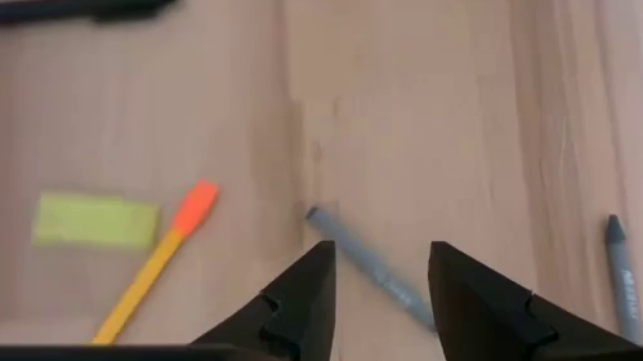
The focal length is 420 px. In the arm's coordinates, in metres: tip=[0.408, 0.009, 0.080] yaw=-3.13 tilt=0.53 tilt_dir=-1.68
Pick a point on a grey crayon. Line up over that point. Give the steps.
Grey crayon: at (366, 267)
Where the gripper would land: (358, 257)
Offset right in the picture ≈ 0.004 m
Offset up in the picture ≈ -0.005 m
Picture right, in the arm's axes = (cos(yaw), sin(yaw)) = (cos(-3.13), sin(-3.13)) = (-1.000, -0.012)
Picture up, in the arm's axes = (-sin(yaw), cos(yaw)) = (0.012, -1.000)
Move = offset right × picture right + offset up × picture up = 0.004 × (-1.000, -0.012) + (-0.005) × (0.012, -1.000) = (-0.004, 0.005) m
Target = tip + move = (0.408, 0.009) + (-0.004, 0.005) = (0.404, 0.014) m
Distance to move = √((-0.004)² + 0.005²) = 0.006 m
Already lined up (within 0.02 m)? 0.006 < 0.02, so yes
